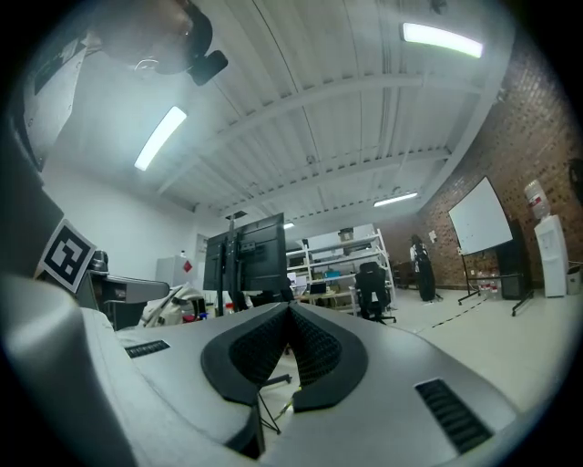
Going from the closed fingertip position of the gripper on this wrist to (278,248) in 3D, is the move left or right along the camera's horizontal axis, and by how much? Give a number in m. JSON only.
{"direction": "left", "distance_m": 0.104}

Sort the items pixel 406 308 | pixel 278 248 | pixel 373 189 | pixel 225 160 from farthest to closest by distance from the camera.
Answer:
pixel 373 189
pixel 406 308
pixel 225 160
pixel 278 248

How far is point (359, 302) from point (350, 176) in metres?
2.555

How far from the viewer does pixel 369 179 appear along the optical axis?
2809 millimetres

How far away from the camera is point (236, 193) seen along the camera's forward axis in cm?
289.4

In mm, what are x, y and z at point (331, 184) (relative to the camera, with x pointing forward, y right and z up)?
(2943, 913, 1101)

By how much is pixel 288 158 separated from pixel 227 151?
39.38 inches

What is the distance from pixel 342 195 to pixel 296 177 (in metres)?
1.454

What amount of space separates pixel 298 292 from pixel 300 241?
6.800 feet

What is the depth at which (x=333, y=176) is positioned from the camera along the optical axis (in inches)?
98.83

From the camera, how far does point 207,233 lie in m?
2.951

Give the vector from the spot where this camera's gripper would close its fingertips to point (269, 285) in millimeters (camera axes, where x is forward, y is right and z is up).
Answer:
(995, -173, -387)

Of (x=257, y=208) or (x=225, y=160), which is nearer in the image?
(x=225, y=160)

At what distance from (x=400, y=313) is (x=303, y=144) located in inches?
149.68

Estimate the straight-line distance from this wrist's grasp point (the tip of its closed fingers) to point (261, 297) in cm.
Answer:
224.9

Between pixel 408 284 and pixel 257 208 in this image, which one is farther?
pixel 408 284

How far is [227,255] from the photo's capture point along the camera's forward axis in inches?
52.72

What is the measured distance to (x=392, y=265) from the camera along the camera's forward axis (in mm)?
4329

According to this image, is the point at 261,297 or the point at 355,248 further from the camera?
the point at 355,248

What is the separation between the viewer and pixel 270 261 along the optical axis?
47.28 inches

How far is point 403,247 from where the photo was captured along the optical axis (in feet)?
12.703

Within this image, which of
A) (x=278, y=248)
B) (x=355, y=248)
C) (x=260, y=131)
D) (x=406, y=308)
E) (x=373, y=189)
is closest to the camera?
(x=278, y=248)

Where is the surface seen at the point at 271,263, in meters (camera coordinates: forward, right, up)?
(1.193, -0.174, -0.263)

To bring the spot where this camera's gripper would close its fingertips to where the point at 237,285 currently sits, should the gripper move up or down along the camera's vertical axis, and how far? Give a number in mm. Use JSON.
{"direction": "down", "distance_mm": 424}

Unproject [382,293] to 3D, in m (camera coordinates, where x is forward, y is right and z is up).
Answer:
(2.005, 1.574, -1.030)

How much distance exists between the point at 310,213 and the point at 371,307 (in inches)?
117.58

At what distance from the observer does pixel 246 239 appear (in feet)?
4.589
